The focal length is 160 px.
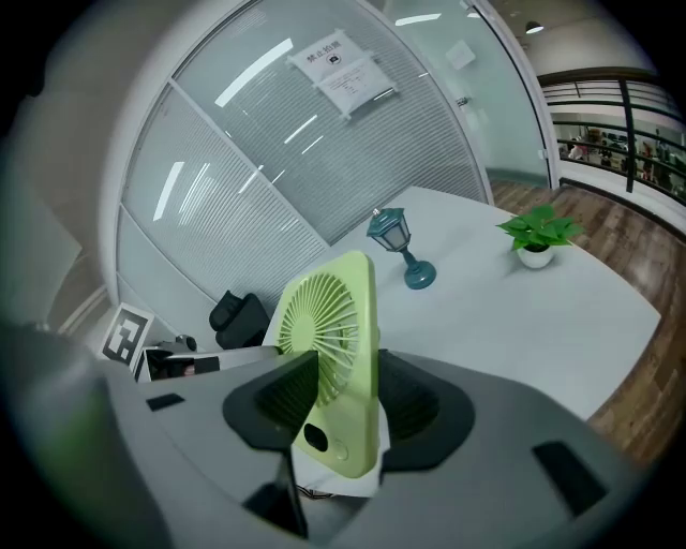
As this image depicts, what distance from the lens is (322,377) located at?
0.110m

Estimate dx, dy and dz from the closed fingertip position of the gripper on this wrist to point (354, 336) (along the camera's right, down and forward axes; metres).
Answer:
(0.012, -0.008, 0.003)

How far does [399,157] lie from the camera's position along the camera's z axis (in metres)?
0.742

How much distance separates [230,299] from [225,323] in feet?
0.624

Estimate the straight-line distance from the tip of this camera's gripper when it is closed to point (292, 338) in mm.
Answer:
57

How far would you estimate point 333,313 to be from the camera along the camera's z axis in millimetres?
122

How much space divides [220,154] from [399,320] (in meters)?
1.155

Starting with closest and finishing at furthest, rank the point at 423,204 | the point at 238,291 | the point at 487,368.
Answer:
the point at 487,368 < the point at 423,204 < the point at 238,291

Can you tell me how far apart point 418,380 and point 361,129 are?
0.978m

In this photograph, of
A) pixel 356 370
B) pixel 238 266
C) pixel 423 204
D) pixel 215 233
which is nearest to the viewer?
pixel 356 370

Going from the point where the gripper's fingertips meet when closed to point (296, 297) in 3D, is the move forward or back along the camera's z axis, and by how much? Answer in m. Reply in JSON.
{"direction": "forward", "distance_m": 0.045}

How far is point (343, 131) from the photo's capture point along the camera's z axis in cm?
66.8

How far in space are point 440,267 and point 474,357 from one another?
20.4 cm

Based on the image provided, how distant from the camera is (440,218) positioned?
44.9 cm

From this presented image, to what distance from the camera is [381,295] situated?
15.82 inches

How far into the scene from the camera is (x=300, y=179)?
78.2 cm

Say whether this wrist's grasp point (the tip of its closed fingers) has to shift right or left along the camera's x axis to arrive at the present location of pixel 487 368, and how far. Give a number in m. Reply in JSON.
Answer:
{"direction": "right", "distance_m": 0.195}

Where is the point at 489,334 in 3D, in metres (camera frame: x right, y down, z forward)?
(0.208, 0.092, 0.185)

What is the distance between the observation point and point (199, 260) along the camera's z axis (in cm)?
95.9

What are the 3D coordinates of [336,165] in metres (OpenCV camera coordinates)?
(-0.061, -0.553, 0.757)

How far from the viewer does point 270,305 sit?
119.4cm

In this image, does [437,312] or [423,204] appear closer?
[437,312]

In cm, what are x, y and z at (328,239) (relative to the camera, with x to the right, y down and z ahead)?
(-11.6, -19.4, 96.5)

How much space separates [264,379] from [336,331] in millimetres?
63

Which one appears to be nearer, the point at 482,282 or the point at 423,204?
the point at 482,282

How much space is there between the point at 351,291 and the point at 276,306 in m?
1.248

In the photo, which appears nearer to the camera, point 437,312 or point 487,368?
point 487,368
